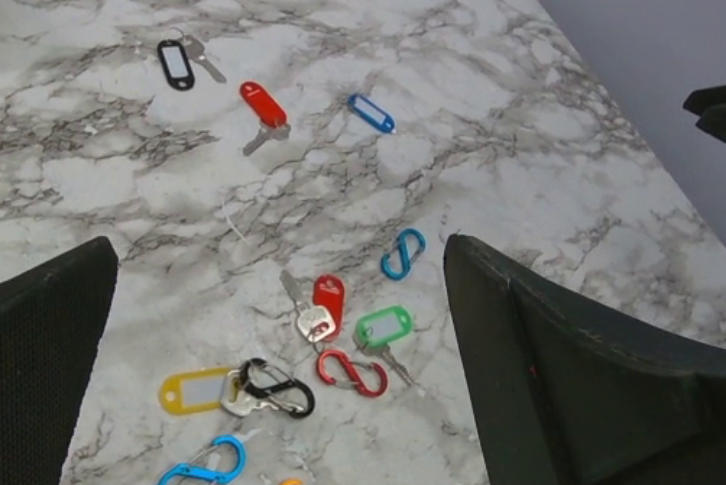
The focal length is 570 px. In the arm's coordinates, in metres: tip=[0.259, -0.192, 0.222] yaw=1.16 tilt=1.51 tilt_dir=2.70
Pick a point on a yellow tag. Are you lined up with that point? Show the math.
Yellow tag: pixel (194, 391)
Spot straight below the gripper: (136, 425)
Gap right in the picture ≈ 0.029 m
Gap up in the picture ≈ 0.020 m
Picture right, in the arm's axes = (cos(yaw), sin(yaw)) = (cos(1.16), sin(1.16)) = (0.399, 0.917)
Picture up, in the arm's axes = (-sin(yaw), cos(yaw)) = (-0.917, 0.399)
Move = gap right × picture right + gap up × picture up = 0.029 × (0.399, 0.917) + 0.020 × (-0.917, 0.399) = (-0.007, 0.035) m
Goal = tip + move = (0.259, -0.192) + (-0.007, 0.035) = (0.252, -0.157) m
Distance to move = √((-0.007)² + 0.035²) = 0.036 m
Lined up (within 0.02 m)? 0.036 ≥ 0.02, so no
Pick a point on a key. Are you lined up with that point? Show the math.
Key: pixel (194, 48)
Spot straight below the gripper: (136, 425)
Gap right in the picture ≈ -0.002 m
Gap up in the picture ≈ 0.290 m
Picture right, in the arm's axes = (cos(yaw), sin(yaw)) = (cos(1.16), sin(1.16)) = (0.399, 0.917)
Picture up, in the arm's axes = (-sin(yaw), cos(yaw)) = (-0.917, 0.399)
Move = gap right × picture right + gap up × picture up = -0.002 × (0.399, 0.917) + 0.290 × (-0.917, 0.399) = (-0.267, 0.114) m
Goal = tip + move = (0.259, -0.192) + (-0.267, 0.114) = (-0.008, -0.078) m
Distance to move = √((-0.267)² + 0.114²) = 0.290 m
Lined up (within 0.02 m)? 0.290 ≥ 0.02, so no
